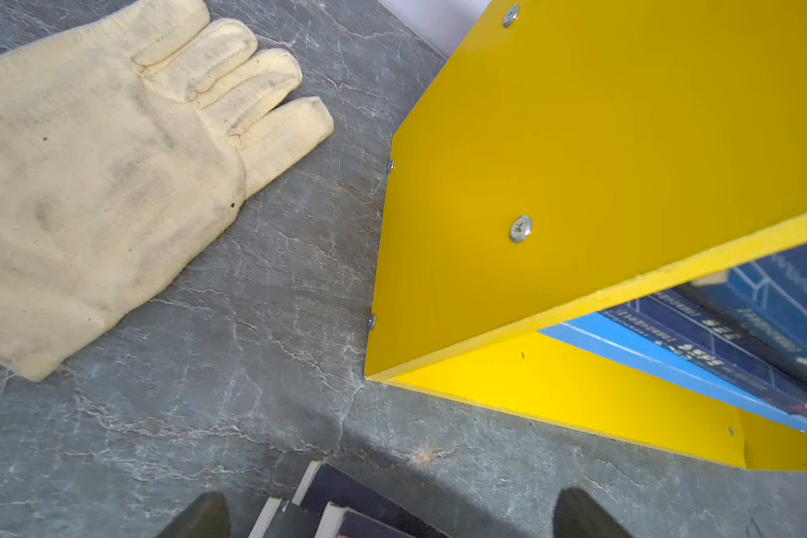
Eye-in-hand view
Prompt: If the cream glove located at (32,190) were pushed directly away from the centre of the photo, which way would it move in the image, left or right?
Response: Left

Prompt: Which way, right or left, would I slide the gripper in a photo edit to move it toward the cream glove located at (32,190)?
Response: Left

